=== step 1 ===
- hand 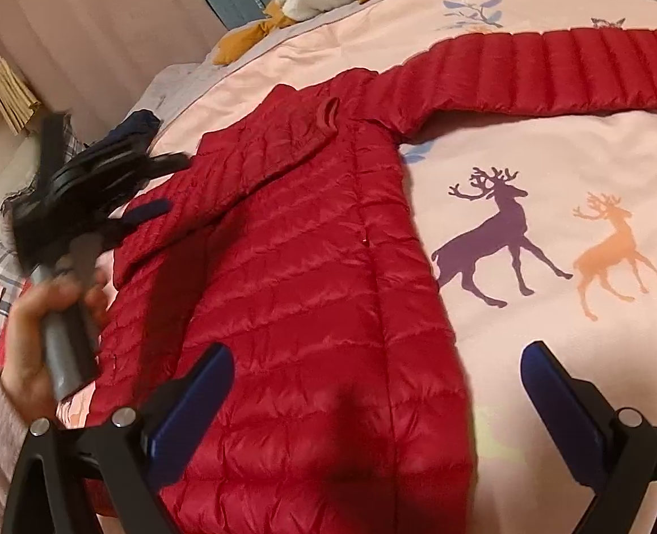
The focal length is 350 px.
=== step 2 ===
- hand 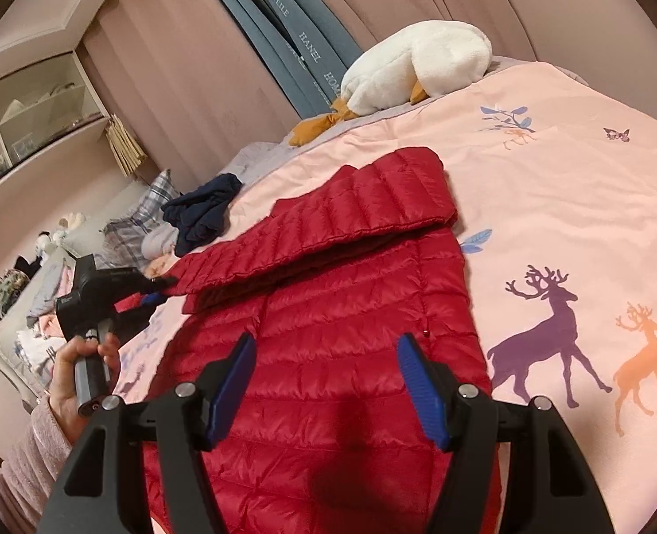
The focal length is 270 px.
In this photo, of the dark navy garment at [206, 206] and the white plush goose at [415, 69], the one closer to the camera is the white plush goose.
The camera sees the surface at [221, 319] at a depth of 32 centimeters.
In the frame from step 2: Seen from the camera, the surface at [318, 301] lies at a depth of 25 centimeters.
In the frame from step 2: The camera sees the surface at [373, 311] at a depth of 20 centimeters.
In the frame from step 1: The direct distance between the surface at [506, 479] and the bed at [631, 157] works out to 22 centimeters.
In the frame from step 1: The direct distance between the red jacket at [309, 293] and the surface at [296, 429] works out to 9 centimeters.
